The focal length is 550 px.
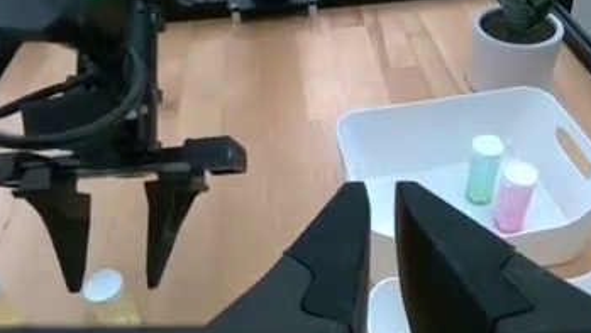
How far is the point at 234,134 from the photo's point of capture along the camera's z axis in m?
0.583

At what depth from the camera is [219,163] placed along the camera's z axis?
365 mm

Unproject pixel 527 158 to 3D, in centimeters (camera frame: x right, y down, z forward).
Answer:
(21.2, -0.8, 48.8)

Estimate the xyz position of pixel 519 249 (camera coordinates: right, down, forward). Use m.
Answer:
(0.167, 0.061, 0.406)

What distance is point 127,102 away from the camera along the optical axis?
319 millimetres

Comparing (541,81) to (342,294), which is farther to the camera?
(541,81)

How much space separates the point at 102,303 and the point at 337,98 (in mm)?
333

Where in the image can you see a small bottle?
(104, 294)

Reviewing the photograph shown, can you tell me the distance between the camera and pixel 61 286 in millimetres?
463

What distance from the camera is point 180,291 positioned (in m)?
0.449

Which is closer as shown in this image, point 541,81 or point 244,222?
point 244,222

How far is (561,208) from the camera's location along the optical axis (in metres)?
0.456

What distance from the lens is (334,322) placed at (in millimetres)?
59

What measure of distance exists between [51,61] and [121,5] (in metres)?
0.429

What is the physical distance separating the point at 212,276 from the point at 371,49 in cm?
36.1

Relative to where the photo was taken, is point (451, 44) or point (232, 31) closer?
point (451, 44)

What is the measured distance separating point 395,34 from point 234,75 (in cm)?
21.7

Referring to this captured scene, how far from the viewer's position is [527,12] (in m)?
0.528
